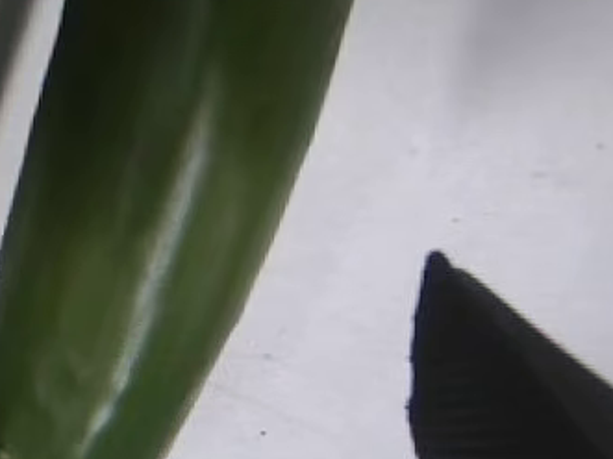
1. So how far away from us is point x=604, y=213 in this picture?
Roughly 7.1 inches from the viewpoint.
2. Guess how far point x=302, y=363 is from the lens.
It's roughly 8.1 inches from the lens.
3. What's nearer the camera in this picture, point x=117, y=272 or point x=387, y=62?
Point x=117, y=272 sits closer.
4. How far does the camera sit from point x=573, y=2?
6.4 inches or so.
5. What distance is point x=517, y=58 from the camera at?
I'd say 6.6 inches.
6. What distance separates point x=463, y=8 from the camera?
Around 6.4 inches.
